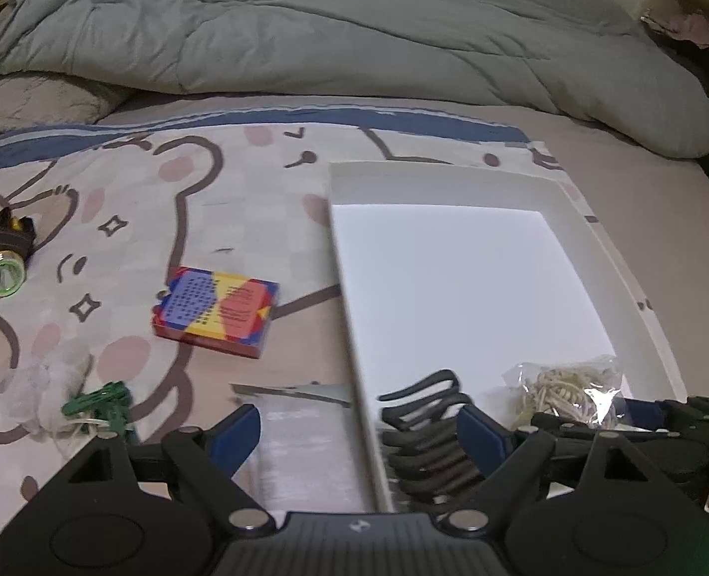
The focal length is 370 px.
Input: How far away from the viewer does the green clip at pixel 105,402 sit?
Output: 20.4cm
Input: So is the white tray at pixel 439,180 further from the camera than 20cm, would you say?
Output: Yes
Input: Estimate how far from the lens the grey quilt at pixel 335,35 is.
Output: 51.8cm
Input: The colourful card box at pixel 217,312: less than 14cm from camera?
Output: No
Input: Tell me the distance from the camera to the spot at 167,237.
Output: 32.3cm
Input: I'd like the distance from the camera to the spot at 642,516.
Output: 4.4cm
